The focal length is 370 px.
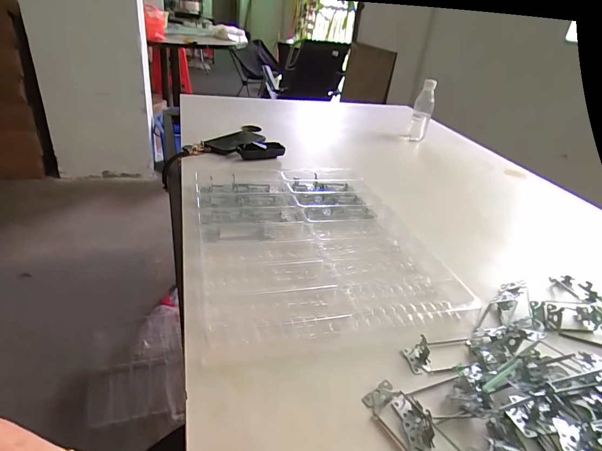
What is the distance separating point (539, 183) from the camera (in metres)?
0.911

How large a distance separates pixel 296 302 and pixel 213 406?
0.162 meters

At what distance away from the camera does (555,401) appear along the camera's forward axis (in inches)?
13.54

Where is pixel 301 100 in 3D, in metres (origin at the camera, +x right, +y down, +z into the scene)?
(0.001, -0.441, 1.322)

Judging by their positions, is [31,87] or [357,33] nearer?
[31,87]

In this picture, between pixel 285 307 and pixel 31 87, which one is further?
pixel 31 87

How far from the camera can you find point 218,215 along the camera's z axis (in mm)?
598

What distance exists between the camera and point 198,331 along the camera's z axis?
0.420 m

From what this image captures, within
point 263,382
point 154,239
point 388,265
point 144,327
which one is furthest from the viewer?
point 154,239

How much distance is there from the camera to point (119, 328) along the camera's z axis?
127.4cm

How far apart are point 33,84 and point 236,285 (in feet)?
7.170

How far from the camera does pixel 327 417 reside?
1.164 feet

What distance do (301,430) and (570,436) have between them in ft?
0.757

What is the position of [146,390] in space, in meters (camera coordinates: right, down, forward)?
(-0.466, 0.499, 1.133)

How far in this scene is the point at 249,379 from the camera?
378 millimetres

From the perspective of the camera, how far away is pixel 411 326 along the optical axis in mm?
464

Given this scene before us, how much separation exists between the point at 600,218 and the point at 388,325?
67.2cm

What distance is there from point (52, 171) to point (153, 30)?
1.113 metres

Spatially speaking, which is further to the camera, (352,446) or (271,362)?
(271,362)

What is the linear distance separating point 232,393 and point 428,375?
20.8cm

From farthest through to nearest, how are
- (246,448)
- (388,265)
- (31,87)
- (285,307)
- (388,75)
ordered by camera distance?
(388,75) → (31,87) → (388,265) → (285,307) → (246,448)

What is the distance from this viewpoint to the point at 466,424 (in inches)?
14.11

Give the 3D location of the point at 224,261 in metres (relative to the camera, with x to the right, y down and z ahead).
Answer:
(-0.109, 0.052, 0.533)
